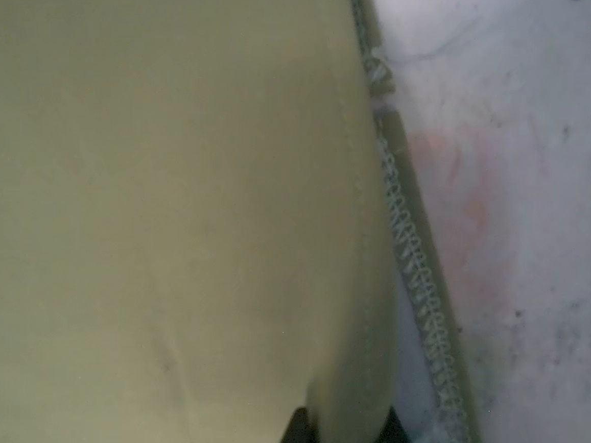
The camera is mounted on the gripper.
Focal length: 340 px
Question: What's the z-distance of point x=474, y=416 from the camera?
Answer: 8.5 centimetres

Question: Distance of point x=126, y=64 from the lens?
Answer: 9.2 centimetres

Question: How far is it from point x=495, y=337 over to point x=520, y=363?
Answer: 0.9 centimetres

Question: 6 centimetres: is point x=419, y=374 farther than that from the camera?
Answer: yes

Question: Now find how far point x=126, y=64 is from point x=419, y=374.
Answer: 10.4 centimetres

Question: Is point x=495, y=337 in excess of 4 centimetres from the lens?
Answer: yes

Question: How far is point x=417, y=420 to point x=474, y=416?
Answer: 1.5 centimetres

